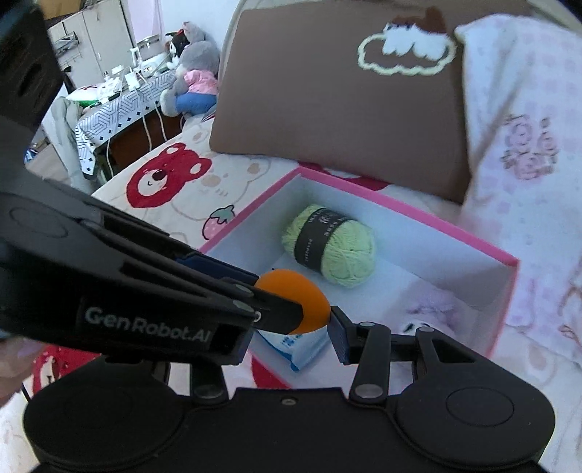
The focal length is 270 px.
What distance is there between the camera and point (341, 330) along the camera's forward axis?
0.105 m

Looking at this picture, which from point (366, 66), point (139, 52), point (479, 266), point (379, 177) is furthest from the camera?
point (139, 52)

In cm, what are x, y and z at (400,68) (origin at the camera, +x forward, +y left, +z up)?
(28.0, -15.1, 24.7)

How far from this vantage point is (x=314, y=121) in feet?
1.354

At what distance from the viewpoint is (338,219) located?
0.306 meters

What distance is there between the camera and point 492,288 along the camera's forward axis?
0.740 ft

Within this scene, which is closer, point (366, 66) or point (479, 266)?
point (479, 266)

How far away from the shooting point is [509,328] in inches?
9.19

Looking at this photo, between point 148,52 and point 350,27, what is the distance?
1211 mm

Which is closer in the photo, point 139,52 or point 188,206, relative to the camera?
point 188,206

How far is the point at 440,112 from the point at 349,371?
1.079 ft

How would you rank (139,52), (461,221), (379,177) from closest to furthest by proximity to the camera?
(461,221)
(379,177)
(139,52)

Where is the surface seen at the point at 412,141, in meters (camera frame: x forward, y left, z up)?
(0.319, -0.168, 0.151)

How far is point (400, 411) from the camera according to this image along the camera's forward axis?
0.049 m

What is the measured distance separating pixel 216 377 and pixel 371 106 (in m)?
0.388

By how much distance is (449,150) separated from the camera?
28.7cm

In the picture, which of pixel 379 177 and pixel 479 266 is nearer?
pixel 479 266

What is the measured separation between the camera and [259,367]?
0.288 metres

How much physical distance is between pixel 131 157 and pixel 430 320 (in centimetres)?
122.3

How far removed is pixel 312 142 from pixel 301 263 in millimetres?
226

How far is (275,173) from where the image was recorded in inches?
19.58

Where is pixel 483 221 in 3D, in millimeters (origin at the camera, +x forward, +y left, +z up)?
(241, -214, 35)

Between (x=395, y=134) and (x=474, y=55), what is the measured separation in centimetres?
16.5
